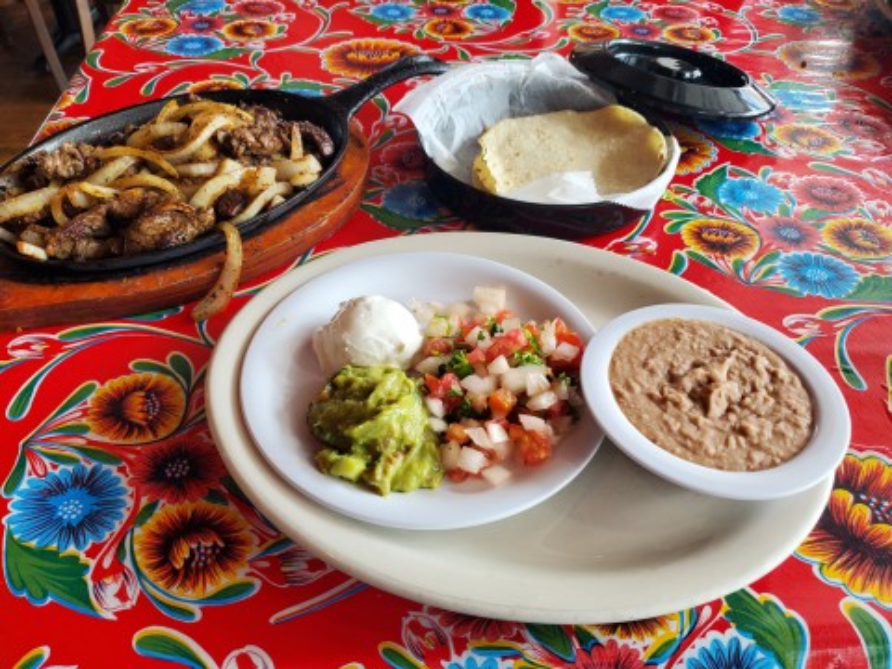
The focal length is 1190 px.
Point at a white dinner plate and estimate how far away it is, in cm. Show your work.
Location: (552, 539)
Edge pixels: (207, 383), (787, 556)
Size in pixels = √((787 - 207)² + (556 - 383)²) = 605 px
Actual size ≈ 29.0 cm
Depth = focal length × actual size / size in pixels = 1190 × 29.0 / 605 = 57.0 cm
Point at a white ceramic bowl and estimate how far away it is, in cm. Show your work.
Location: (701, 474)
Edge pixels: (582, 367), (844, 450)
Size in pixels = √((844 - 582)² + (450 - 367)²) = 275 px
Actual size ≈ 13.3 cm
Depth = focal length × actual size / size in pixels = 1190 × 13.3 / 275 = 57.6 cm
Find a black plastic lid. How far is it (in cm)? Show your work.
Location: (673, 78)
Edge pixels: (571, 54), (775, 104)
Size in pixels = √((775 - 571)² + (104 - 54)²) = 210 px
Actual size ≈ 15.1 cm
Depth = focal length × actual size / size in pixels = 1190 × 15.1 / 210 = 85.6 cm
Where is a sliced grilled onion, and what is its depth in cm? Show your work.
Location: (223, 277)
Edge pixels: (207, 318), (236, 229)
Size in pixels = √((236 - 207)² + (318 - 229)²) = 94 px
Actual size ≈ 5.6 cm
Depth = focal length × actual size / size in pixels = 1190 × 5.6 / 94 = 70.9 cm
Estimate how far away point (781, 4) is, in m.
1.147
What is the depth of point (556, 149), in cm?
81.4
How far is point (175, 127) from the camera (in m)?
0.785
